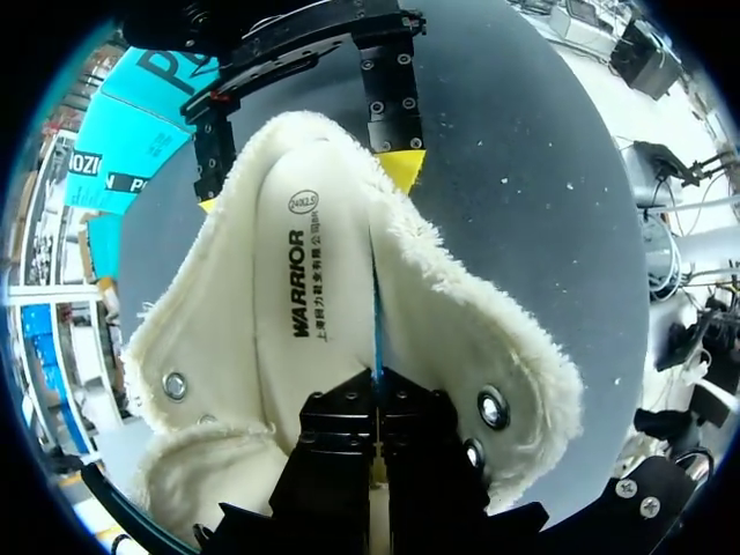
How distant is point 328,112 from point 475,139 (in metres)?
0.095

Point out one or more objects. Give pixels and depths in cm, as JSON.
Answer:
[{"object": "cream insole", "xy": [303, 325], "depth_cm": 10.3}]

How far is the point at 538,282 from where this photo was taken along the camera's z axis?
10.7 centimetres

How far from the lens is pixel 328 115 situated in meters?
0.131

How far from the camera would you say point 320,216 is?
102 millimetres

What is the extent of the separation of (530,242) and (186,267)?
160 mm

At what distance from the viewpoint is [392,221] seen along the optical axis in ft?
0.270

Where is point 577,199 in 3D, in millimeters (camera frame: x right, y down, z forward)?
(118, -50, 100)

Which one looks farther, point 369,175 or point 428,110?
point 428,110

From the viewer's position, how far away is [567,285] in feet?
0.340

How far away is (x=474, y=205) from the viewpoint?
0.114 metres

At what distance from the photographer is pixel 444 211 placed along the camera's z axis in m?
0.118

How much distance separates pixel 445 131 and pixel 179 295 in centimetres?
15.3

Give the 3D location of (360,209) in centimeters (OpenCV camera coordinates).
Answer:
(-0.7, -3.1, 9.8)

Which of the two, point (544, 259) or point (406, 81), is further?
point (544, 259)

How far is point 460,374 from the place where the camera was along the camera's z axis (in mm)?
71

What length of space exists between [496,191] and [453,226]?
3.2cm
